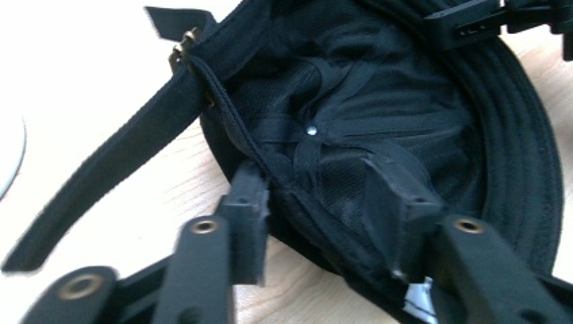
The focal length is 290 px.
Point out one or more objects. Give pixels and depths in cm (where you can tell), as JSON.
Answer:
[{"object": "small brass buckle", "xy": [181, 49]}, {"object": "small shiny rivet", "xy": [311, 130], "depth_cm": 17.2}]

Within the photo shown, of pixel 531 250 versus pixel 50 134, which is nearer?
pixel 531 250

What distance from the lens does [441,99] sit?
19.4cm

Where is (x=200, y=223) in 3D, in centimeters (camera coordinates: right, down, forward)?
(-2.0, 1.5, 6.9)

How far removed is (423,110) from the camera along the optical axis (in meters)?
0.189

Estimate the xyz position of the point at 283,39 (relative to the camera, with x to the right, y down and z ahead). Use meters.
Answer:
(-0.001, -0.077, 0.185)

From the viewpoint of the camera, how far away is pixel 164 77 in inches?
7.52

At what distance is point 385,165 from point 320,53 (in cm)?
12.5

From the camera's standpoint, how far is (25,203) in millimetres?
139

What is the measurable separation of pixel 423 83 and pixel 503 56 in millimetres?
47

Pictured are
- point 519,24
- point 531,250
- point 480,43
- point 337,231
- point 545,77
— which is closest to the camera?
point 337,231

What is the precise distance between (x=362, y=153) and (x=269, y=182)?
0.083 metres

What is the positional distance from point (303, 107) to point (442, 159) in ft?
0.287

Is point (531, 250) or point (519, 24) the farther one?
point (519, 24)

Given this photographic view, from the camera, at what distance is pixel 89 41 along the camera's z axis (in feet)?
0.656

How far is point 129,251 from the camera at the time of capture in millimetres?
134

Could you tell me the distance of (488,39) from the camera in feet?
0.590

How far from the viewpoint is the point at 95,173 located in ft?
0.272
